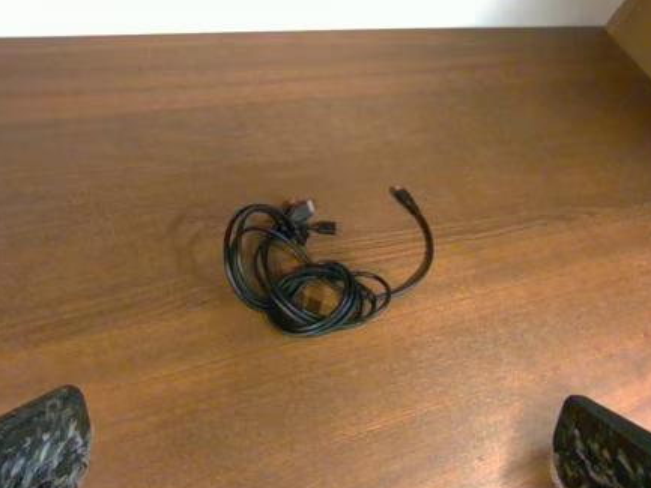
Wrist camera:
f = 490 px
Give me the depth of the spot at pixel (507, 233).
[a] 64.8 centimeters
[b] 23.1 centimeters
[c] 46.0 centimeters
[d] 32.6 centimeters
a
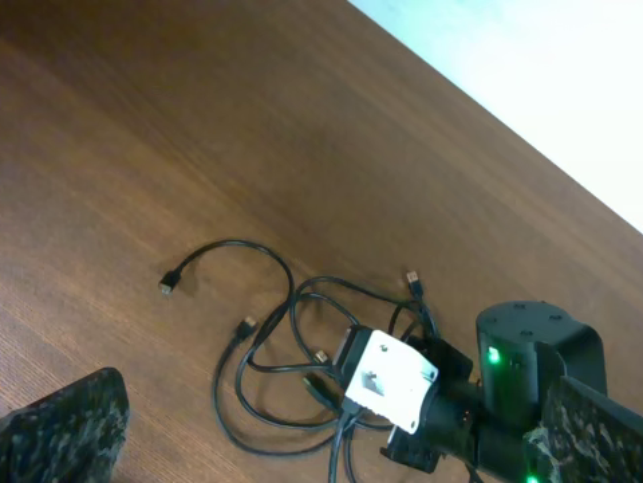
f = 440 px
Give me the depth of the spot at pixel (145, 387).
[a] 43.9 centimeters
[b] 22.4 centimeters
a
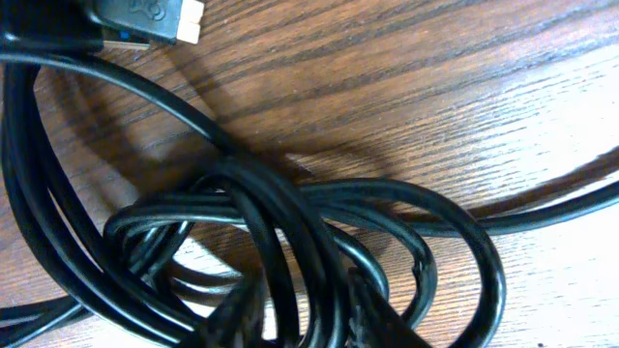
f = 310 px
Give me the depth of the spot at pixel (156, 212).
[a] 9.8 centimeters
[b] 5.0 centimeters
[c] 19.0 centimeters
a
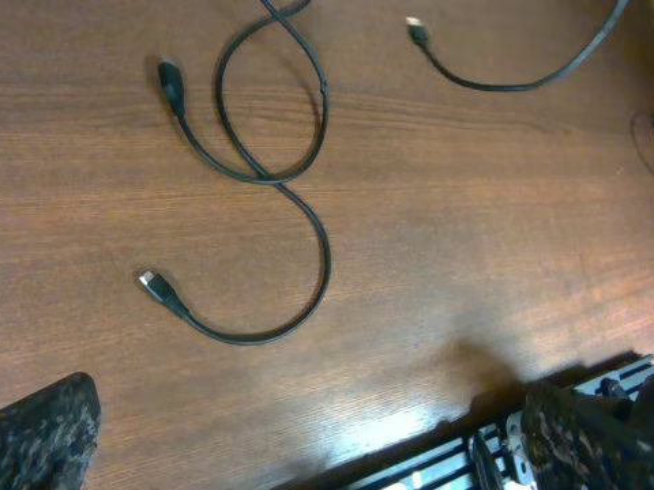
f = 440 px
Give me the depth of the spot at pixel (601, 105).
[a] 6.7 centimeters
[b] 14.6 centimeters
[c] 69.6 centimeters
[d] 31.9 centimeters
c
